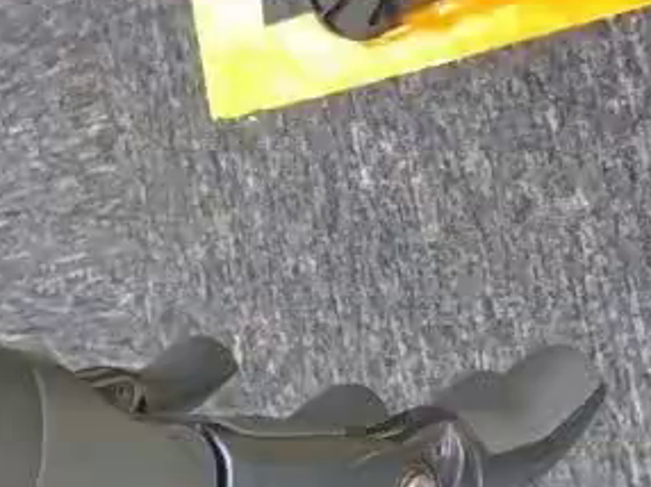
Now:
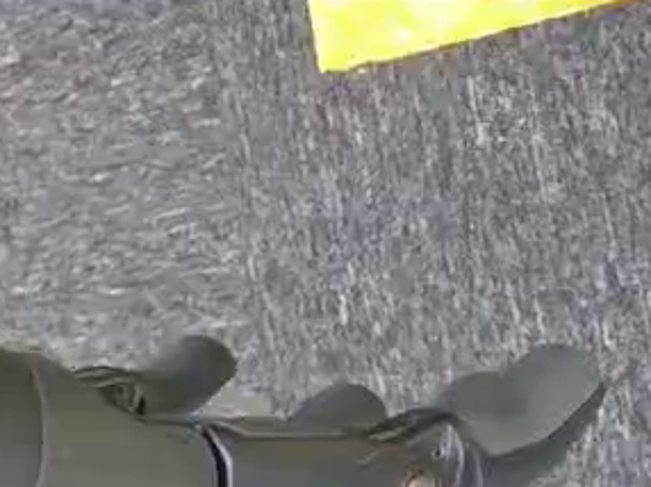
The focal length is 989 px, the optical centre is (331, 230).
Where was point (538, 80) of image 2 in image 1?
[417, 125]
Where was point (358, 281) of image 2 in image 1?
[252, 320]
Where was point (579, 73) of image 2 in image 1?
[454, 119]
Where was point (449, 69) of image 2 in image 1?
[334, 115]
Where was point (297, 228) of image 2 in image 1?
[191, 271]
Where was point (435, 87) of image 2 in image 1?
[322, 133]
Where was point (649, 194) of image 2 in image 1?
[522, 232]
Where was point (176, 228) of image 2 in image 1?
[74, 273]
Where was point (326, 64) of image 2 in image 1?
[218, 112]
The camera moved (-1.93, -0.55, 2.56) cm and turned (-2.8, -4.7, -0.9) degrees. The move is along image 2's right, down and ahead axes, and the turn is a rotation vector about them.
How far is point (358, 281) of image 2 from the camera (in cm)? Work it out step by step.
Match in image 1: (252, 320)
Lens distortion: small
Corrected for the turn = (252, 320) rotated by (2.8, 4.7, 0.9) degrees = (332, 271)
Disparity in x = 332 − 358 = -26 px
Pixels from centre = 332 − 331 = 1 px
Depth = (focal length × move right − pixels from centre × move ahead) / disparity = (989 × (-1.93) − 1 × 2.56) / (-26) = (-1908.77 − 2.56) / (-26) = -1911.33 / (-26) = 73.5 cm
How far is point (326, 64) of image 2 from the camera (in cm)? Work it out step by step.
Match in image 1: (218, 112)
Lens distortion: small
Corrected for the turn = (218, 112) rotated by (2.8, 4.7, 0.9) degrees = (301, 62)
Disparity in x = 301 − 326 = -25 px
Pixels from centre = 301 − 331 = -30 px
Depth = (focal length × move right − pixels from centre × move ahead) / disparity = (989 × (-1.93) − (-30) × 2.56) / (-25) = (-1908.77 − (-76.8)) / (-25) = -1831.97 / (-25) = 73.3 cm
